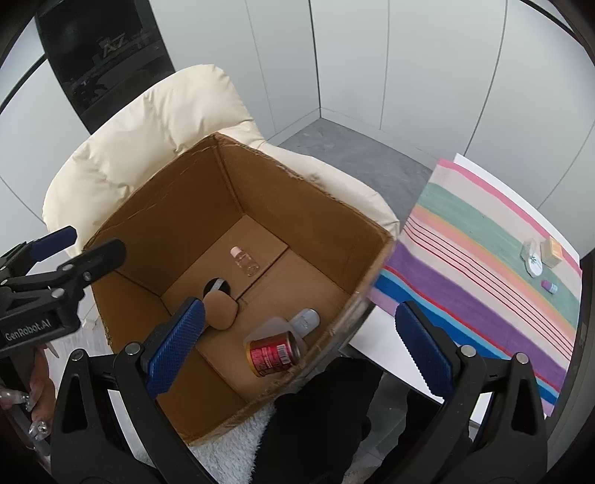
The spot at pixel (x=344, y=95) further away than the spot at pixel (x=143, y=112)? True or false? Answer: true
Which sits in front relative to the camera, the spot at pixel (x=295, y=149) or the spot at pixel (x=174, y=76)? Answer: The spot at pixel (x=174, y=76) is closer to the camera.
How far from the camera would you say the spot at pixel (x=214, y=103) is? Answer: Approximately 391 millimeters.
What is the distance between the camera and the spot at pixel (x=307, y=147)? Answer: That's 1204 millimeters.
Looking at this photo, what's the depth of the spot at pixel (x=488, y=195)? Answer: 399 millimeters or so.
The spot at pixel (x=307, y=147) and the spot at pixel (x=174, y=76): distance? Answer: It comes to 924 millimeters.
What's the distance between the spot at pixel (x=214, y=103) and the spot at pixel (x=295, y=149)? Answer: Estimated: 861 millimeters.
